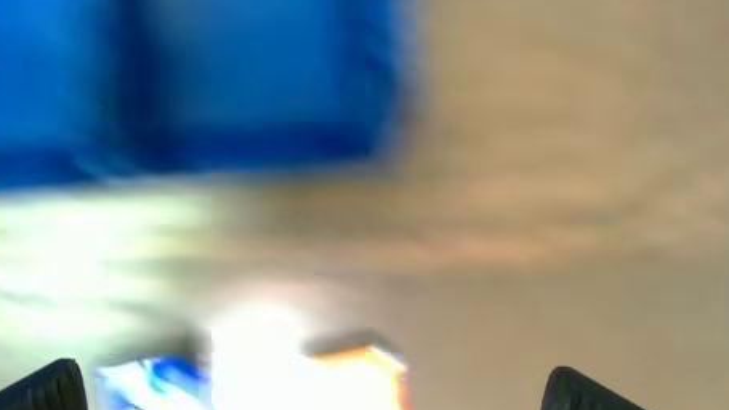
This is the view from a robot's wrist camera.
Query: Compute the depth of the tray at column 122, row 61 in camera coordinates. Report lengths in m. Round it. Return JSON.
Result: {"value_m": 0.22}
Query: Tell me which of the point at column 297, row 164 and the point at column 728, row 218 is more distant from the lens. Return JSON.
Result: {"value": "point at column 728, row 218"}
Query: Camera-wise, the point at column 418, row 239 or the point at column 16, row 122, which is closer? Return JSON.
Result: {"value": "point at column 16, row 122"}
Query: What's the range from the camera to the point at column 386, row 381? Report lengths in m. Round it. Return JSON.
Result: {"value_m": 0.25}
